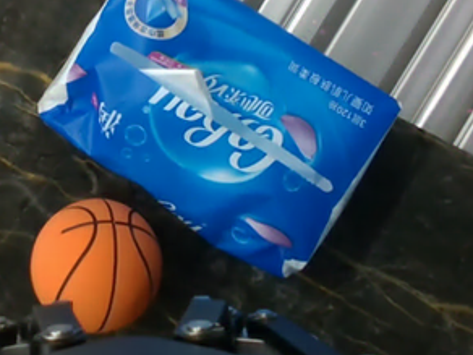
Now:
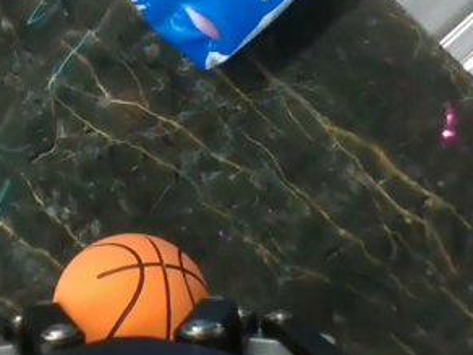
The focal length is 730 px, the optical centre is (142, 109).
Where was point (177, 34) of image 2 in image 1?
[243, 248]
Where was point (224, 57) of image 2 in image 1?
[303, 263]
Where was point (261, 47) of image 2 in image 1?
[336, 236]
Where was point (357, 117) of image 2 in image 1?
[464, 285]
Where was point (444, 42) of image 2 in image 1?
out of view
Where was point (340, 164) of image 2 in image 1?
[463, 344]
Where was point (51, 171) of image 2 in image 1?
out of view
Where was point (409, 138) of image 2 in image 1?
out of view
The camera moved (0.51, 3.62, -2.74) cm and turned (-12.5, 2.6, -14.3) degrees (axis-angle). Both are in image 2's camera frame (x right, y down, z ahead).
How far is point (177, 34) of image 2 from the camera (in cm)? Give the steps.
In image 1: (243, 248)
Lens distortion: small
Without the rotation = (243, 248) rotated by (12.5, -2.6, 14.3) degrees = (191, 104)
Parallax in y = 104 − 34 = 70 px
Pixels from centre = 104 − 109 = -5 px
Depth = (focal length × move down − pixels from centre × move ahead) ÷ parallax = (730 × 3.62 − (-5) × (-2.74)) ÷ 70 = (2642.6 − 13.7) ÷ 70 = 2628.9 ÷ 70 = 37.6 cm
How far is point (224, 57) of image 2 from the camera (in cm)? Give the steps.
In image 1: (303, 263)
Lens distortion: small
Without the rotation = (303, 263) rotated by (12.5, -2.6, 14.3) degrees = (243, 132)
Parallax in y = 132 − 57 = 75 px
Pixels from centre = 132 − 109 = 23 px
Depth = (focal length × move down − pixels from centre × move ahead) ÷ parallax = (730 × 3.62 − 23 × (-2.74)) ÷ 75 = (2642.6 − (-63.02)) ÷ 75 = 2705.62 ÷ 75 = 36.1 cm
